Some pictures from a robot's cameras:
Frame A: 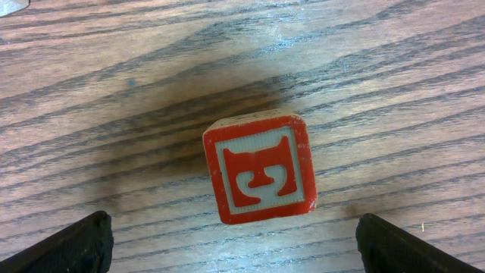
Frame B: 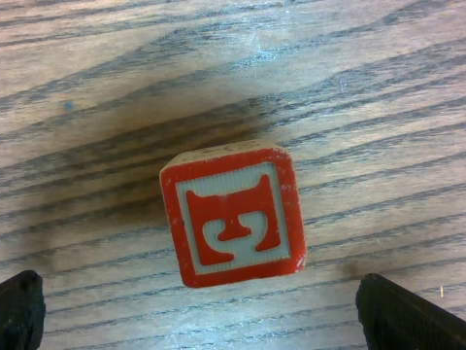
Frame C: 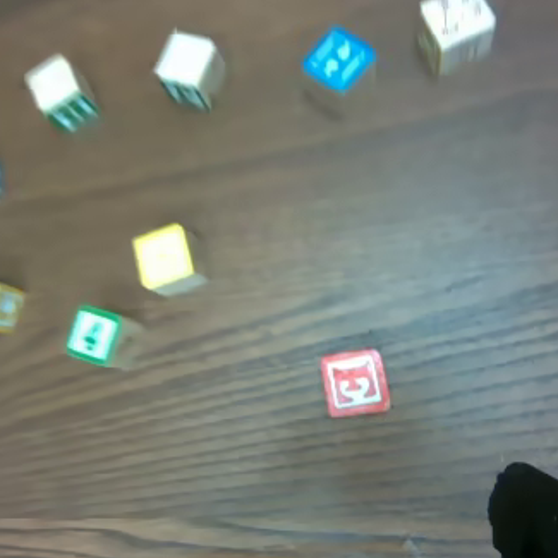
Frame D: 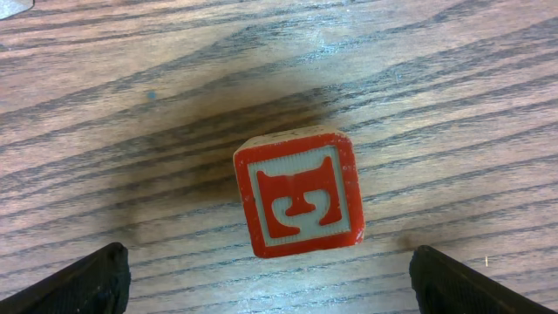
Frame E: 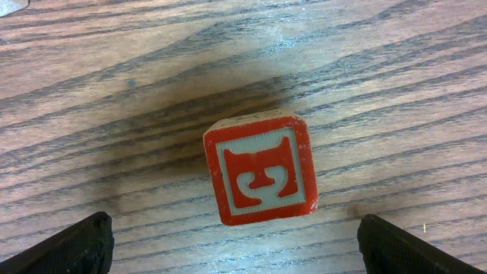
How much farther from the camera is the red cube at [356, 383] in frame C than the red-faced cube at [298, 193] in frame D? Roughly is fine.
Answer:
203 millimeters
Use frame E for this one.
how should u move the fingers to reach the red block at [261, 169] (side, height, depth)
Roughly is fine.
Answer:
right 6 millimeters, up 33 millimeters, back 11 millimeters
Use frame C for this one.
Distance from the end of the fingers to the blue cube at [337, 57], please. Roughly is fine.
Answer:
~277 millimeters
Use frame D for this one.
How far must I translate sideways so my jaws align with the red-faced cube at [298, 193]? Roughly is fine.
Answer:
right 6 millimeters
